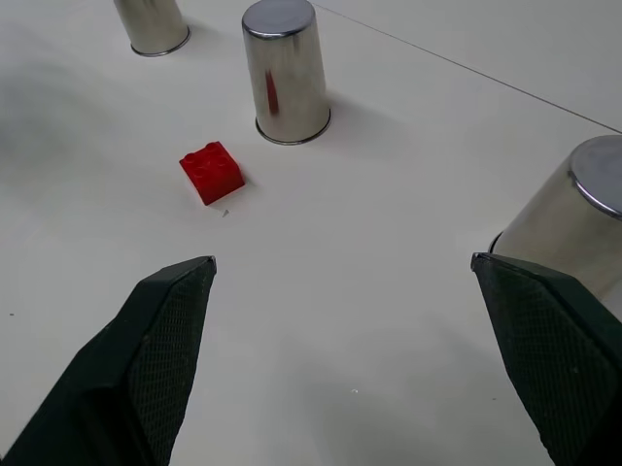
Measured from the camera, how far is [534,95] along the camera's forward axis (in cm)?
28.6

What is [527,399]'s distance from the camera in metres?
0.078

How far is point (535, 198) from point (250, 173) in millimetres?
172

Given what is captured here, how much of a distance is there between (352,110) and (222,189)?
119mm

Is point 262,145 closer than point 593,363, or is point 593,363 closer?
point 593,363

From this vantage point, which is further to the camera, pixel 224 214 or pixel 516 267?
pixel 224 214

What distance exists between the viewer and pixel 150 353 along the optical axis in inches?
2.47

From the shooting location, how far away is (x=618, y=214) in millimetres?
142

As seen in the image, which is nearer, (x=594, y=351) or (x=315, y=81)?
(x=594, y=351)

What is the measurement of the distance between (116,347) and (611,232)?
0.572 ft

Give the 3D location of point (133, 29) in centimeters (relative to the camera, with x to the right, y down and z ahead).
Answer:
(-15.1, -17.9, 33.3)

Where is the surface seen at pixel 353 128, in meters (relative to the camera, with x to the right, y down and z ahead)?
(0.035, -0.077, 0.283)

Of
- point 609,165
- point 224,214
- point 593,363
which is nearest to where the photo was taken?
point 593,363

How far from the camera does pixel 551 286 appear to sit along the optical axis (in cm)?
7.3

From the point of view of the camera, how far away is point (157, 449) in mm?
65

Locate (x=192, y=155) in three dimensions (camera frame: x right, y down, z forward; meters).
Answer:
(-0.074, -0.050, 0.251)

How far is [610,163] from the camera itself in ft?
0.502

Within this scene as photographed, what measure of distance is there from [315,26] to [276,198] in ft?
0.354

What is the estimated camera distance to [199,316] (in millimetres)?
91

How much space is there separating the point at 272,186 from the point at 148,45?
202 millimetres

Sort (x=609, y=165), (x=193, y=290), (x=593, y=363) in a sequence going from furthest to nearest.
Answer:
(x=609, y=165) → (x=193, y=290) → (x=593, y=363)

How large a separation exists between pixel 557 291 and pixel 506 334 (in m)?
0.020

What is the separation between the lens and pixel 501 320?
90 mm
